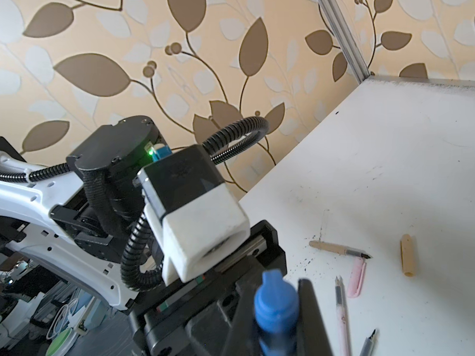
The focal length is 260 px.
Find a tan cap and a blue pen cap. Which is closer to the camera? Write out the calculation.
Tan cap: pixel (407, 254), depth ≈ 37.4 cm
Blue pen cap: pixel (275, 306), depth ≈ 7.2 cm
Depths: 7.2 < 37.4
Answer: blue pen cap
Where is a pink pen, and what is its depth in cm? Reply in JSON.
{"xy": [343, 322], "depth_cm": 37.0}
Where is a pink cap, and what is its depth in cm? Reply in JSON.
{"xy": [356, 277], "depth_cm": 39.7}
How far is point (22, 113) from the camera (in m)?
0.608
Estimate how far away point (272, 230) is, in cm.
18.9
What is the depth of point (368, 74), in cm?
87.6
